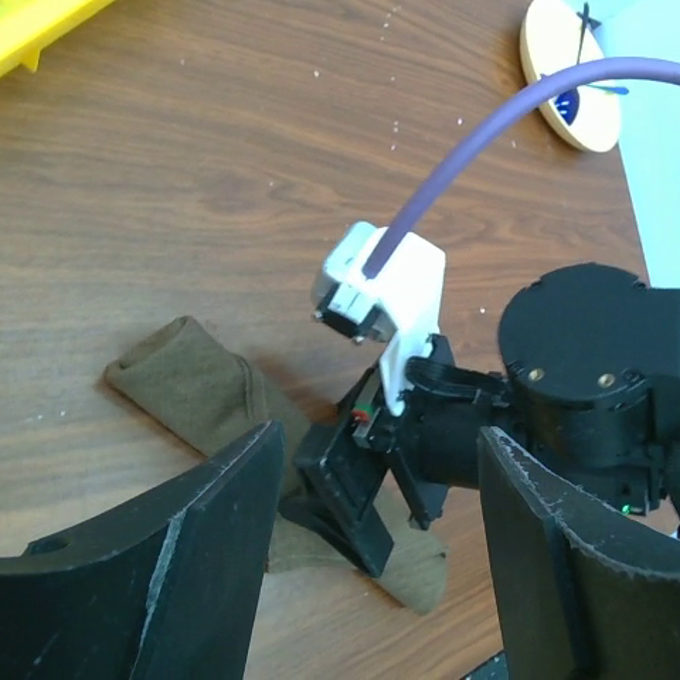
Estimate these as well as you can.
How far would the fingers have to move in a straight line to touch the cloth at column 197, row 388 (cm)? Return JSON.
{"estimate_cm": 21}

